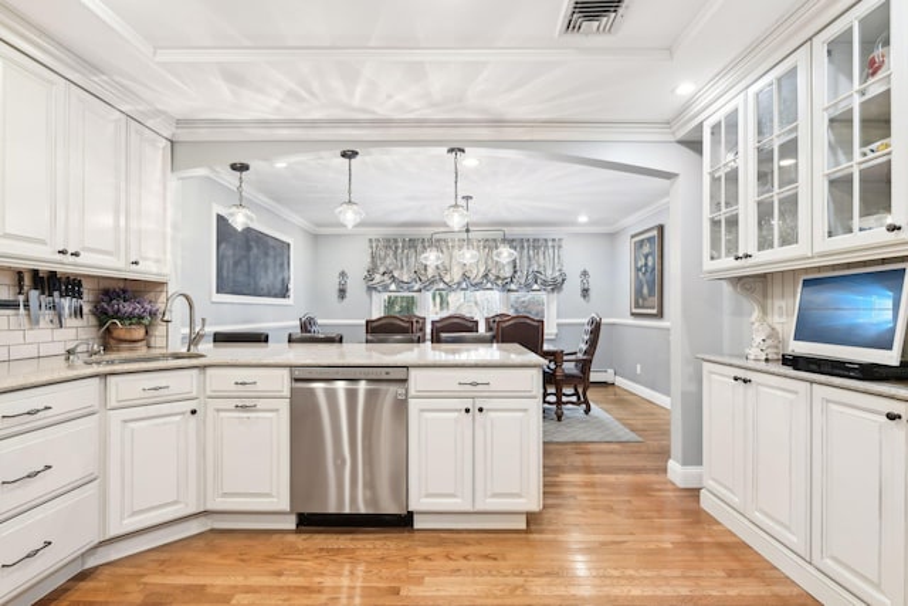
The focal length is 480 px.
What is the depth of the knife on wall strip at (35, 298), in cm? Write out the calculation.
Edges: (34, 269), (34, 327)
Real span ≈ 29.0 cm
Apparent span = 327 - 269 = 58 px
Depth = focal length · real span / apparent span = 480 · 29.0 / 58 = 240.0 cm
